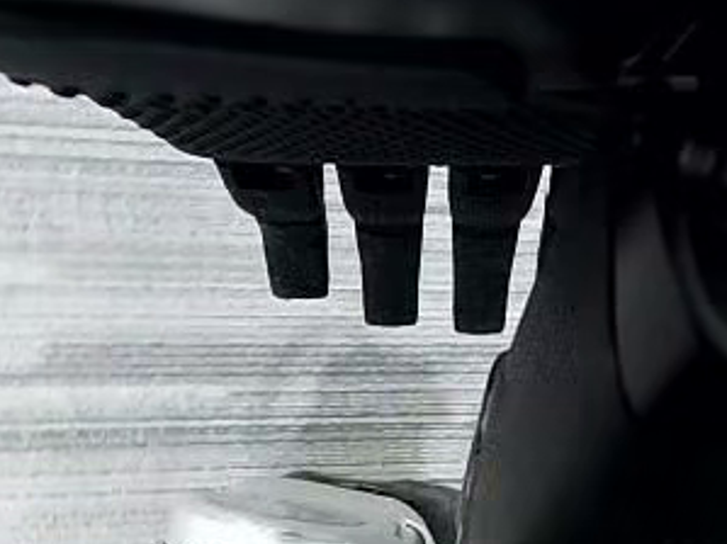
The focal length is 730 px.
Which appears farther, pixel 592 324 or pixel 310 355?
pixel 310 355

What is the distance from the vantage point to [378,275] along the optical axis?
0.185 meters

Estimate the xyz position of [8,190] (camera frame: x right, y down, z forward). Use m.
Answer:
(-0.281, -0.064, 0.639)

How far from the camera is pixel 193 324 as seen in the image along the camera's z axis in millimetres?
614

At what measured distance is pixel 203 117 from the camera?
0.078 meters

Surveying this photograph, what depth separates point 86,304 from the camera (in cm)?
62.0

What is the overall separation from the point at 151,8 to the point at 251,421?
1.837 ft

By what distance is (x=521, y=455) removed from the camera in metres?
0.072

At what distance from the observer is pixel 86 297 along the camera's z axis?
621 mm

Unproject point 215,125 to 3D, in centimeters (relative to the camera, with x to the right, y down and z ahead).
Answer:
(-1.5, -1.5, 8.0)

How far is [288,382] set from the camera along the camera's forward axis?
0.602 metres

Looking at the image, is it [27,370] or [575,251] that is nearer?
[575,251]

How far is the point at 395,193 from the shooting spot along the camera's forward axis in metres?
0.143

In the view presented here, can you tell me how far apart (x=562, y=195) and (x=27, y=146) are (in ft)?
2.141

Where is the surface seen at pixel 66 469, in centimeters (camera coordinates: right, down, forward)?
(-22.4, 15.3, 59.6)

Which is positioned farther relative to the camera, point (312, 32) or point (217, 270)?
point (217, 270)

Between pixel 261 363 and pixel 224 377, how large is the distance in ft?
0.099

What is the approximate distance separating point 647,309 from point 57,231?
63.6 cm

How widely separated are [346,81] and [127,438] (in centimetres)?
58.1

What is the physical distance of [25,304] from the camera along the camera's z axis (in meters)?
0.622

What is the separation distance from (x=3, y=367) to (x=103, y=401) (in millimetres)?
80
